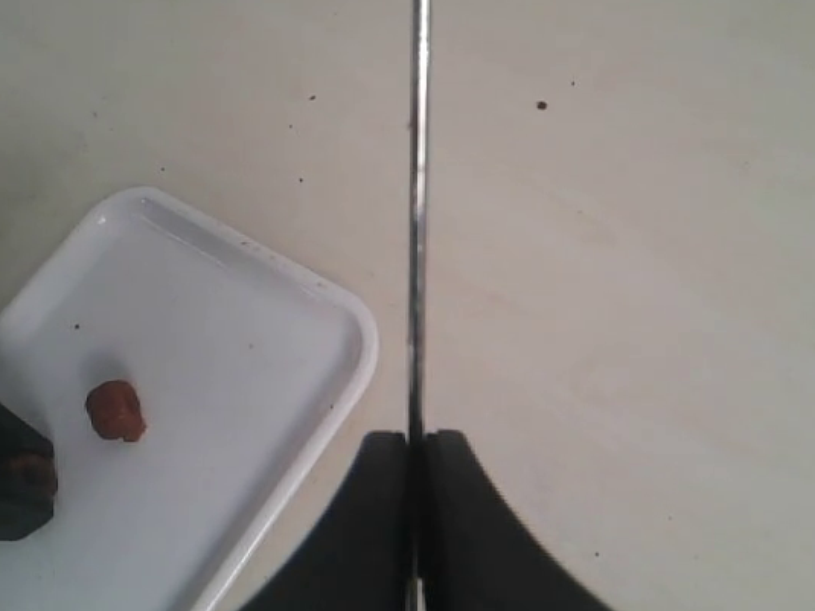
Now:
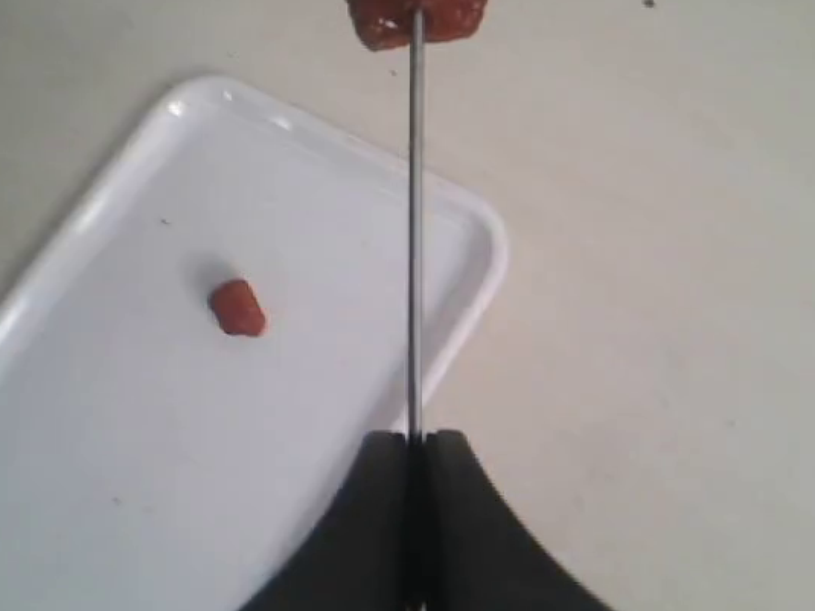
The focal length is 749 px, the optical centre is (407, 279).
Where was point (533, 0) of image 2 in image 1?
[435, 108]
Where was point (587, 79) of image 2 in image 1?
[477, 180]
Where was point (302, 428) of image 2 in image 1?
[158, 538]
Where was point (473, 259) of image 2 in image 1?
[346, 360]
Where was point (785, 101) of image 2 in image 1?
[671, 195]
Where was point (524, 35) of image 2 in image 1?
[423, 141]
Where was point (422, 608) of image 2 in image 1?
on the gripper
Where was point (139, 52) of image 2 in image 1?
[87, 170]
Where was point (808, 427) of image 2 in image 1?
[678, 553]
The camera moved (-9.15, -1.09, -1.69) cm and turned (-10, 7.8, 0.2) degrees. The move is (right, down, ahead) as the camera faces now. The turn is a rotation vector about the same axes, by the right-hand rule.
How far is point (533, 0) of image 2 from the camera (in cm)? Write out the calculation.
In image 1: (435, 108)
Lens distortion: small
Corrected for the turn = (435, 108) rotated by (10, -7.8, -0.2) degrees = (330, -38)
Parallax in x = 330 − 533 = -203 px
Pixels from centre = 330 − 407 = -77 px
Depth = (focal length × move right − pixels from centre × move ahead) / parallax = (749 × (-9.15) − (-77) × (-1.69)) / (-203) = (-6853.35 − 130.13) / (-203) = -6983.48 / (-203) = 34.4 cm
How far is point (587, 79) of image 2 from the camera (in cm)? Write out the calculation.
In image 1: (477, 180)
Lens distortion: small
Corrected for the turn = (477, 180) rotated by (10, -7.8, -0.2) degrees = (375, 43)
Parallax in x = 375 − 587 = -212 px
Pixels from centre = 375 − 407 = -32 px
Depth = (focal length × move right − pixels from centre × move ahead) / parallax = (749 × (-9.15) − (-32) × (-1.69)) / (-212) = (-6853.35 − 54.08) / (-212) = -6907.43 / (-212) = 32.6 cm
